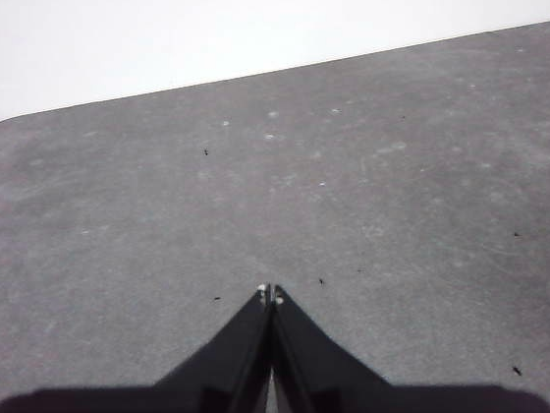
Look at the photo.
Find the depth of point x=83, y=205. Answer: 448 mm.
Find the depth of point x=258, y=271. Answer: 329 mm.
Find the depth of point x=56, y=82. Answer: 711 mm.
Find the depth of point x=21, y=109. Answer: 723 mm.
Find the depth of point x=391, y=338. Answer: 264 mm.
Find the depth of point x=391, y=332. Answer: 268 mm.
